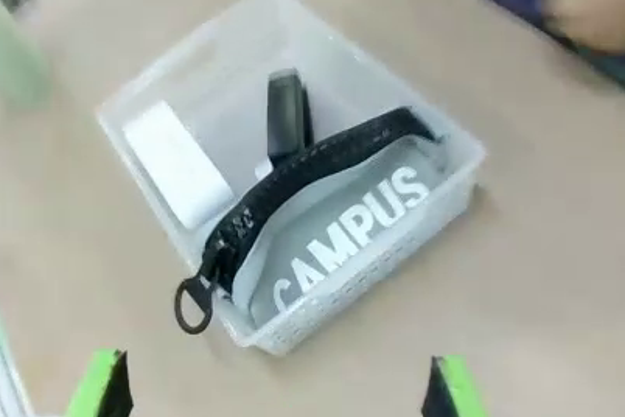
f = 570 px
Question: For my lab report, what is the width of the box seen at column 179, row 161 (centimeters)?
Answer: 4.7cm

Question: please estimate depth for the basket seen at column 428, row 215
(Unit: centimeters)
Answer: 37.8cm

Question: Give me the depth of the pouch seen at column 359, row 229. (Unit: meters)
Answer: 0.405m

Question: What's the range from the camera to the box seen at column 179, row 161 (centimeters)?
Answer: 46.5cm

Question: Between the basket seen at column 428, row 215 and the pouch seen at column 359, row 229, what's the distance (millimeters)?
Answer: 52mm

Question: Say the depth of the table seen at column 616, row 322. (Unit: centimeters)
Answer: 31.4cm

